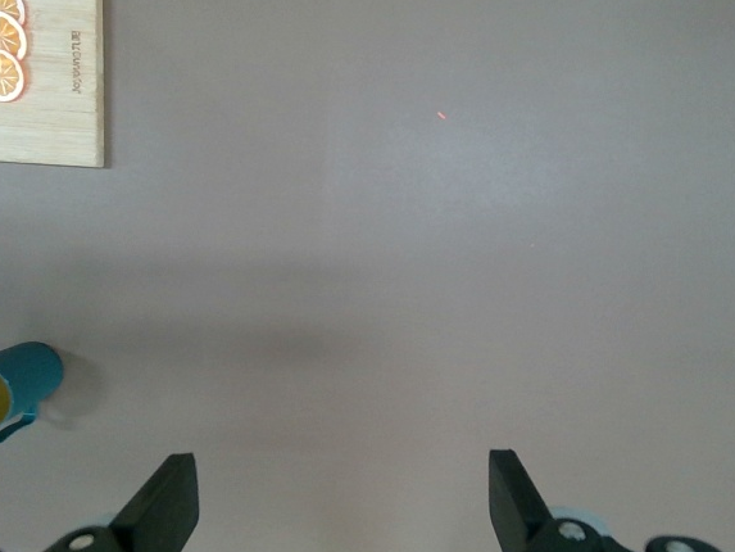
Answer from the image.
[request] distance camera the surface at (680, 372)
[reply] Approx. 627 mm.
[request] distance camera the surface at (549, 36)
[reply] Approx. 578 mm.
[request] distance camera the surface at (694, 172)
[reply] Approx. 593 mm.
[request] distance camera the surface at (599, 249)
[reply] Approx. 610 mm.
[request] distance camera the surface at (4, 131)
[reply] Approx. 598 mm.
